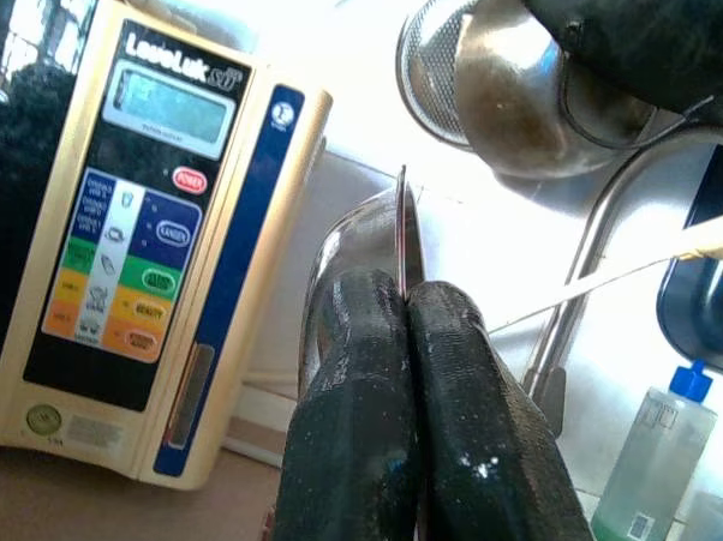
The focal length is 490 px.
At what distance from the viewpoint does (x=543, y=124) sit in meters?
0.363

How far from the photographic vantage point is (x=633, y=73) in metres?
0.318

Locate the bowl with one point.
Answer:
[347,245]

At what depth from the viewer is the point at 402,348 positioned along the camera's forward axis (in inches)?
2.80

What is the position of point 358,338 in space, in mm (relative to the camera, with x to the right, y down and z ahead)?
(0, 10, 70)

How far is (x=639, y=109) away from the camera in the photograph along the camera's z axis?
0.364 meters

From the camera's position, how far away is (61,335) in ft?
0.922

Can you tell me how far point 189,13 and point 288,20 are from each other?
0.299 ft

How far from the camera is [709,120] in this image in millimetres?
342

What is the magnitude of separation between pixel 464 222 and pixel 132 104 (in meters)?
0.318

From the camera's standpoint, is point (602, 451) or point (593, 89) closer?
point (593, 89)

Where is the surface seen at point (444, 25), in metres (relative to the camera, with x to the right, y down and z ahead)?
(0.071, -0.208, 0.406)

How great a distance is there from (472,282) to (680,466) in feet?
0.850

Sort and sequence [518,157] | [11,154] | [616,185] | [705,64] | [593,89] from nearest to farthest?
[11,154], [705,64], [593,89], [518,157], [616,185]

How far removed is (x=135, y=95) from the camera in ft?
0.891

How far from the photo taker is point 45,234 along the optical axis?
10.76 inches

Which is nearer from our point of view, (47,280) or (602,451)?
(47,280)

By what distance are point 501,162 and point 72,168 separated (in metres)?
0.316
